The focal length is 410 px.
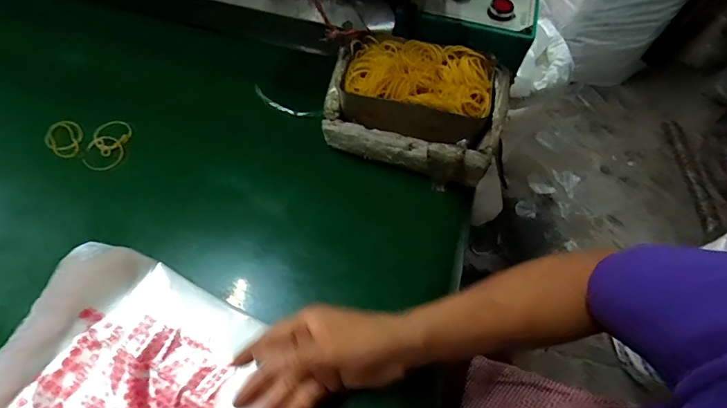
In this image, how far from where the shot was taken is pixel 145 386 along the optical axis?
1.211 feet

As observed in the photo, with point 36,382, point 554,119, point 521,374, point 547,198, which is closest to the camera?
point 36,382

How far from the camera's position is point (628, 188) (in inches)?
49.38

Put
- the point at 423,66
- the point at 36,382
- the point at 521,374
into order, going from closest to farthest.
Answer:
the point at 36,382, the point at 423,66, the point at 521,374

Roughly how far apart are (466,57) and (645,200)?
1052 mm

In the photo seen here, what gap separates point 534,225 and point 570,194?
16.1cm

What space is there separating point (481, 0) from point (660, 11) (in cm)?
99.2

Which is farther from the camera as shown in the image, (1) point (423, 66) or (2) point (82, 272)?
(1) point (423, 66)

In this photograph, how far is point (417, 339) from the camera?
317mm

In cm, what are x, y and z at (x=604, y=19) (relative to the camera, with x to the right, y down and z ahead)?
(72.6, -55.7, 125.1)

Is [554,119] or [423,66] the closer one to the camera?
[423,66]

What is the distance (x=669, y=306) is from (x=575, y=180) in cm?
110.5

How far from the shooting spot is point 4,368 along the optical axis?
1.141 feet

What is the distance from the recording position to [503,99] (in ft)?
1.58

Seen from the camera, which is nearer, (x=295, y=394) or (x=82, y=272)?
(x=295, y=394)

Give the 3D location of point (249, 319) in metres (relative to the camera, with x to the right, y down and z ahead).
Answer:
(-0.107, 0.109, 0.390)

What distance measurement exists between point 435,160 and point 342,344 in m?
0.24

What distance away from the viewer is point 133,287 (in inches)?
15.75

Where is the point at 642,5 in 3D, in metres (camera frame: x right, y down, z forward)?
(0.754, -0.537, 1.122)

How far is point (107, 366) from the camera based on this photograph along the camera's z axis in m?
0.37

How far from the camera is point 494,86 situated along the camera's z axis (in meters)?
0.48

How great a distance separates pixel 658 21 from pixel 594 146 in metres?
0.39

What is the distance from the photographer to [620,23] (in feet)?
4.07
